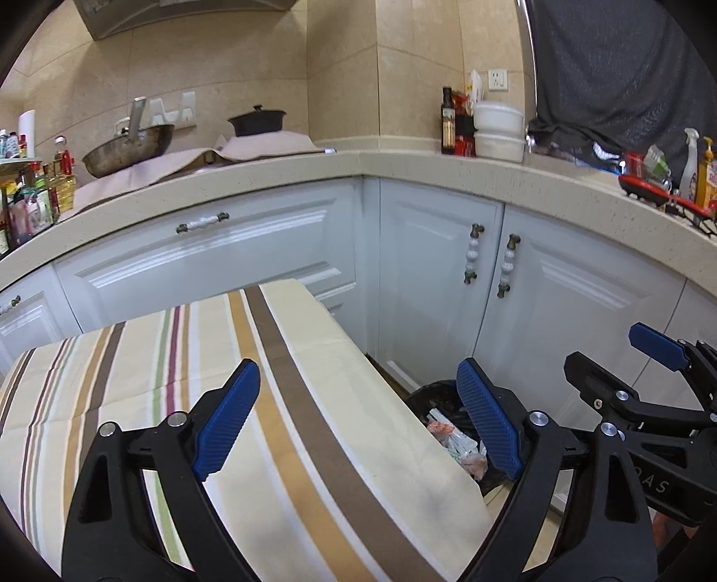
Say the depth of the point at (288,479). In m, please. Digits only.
0.188

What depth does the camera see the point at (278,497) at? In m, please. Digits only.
0.171

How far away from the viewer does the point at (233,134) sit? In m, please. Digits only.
0.895

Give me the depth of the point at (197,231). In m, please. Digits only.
0.508

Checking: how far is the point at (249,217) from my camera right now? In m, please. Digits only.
0.566

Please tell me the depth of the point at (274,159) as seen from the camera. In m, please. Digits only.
0.535

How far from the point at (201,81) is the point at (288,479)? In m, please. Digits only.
1.226

